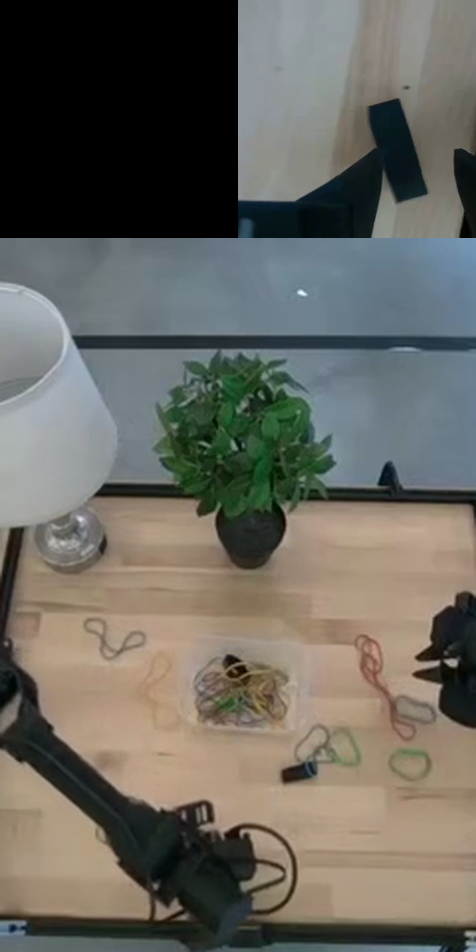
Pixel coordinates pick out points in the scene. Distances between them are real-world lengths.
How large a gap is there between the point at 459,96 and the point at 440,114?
1.8cm

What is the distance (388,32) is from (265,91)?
0.08 meters

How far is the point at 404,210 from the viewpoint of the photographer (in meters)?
0.14

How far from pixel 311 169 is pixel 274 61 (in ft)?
0.22

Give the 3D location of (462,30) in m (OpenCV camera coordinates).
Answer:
(0.069, -0.058, 0.131)

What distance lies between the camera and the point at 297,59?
0.445 ft

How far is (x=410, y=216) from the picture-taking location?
0.14 meters

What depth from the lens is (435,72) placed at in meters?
0.13

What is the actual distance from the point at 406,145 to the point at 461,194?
1.59 inches

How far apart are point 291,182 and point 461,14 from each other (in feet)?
0.50

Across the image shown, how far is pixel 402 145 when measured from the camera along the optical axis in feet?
0.39

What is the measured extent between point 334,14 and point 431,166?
114mm

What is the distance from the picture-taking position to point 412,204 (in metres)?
0.14

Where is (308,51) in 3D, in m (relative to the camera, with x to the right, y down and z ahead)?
(-0.028, -0.041, 0.135)

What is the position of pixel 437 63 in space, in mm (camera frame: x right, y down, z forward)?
(52, -36, 133)

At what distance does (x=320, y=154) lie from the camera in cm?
13.7

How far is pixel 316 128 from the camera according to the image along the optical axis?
137mm

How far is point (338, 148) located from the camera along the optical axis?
0.449 feet
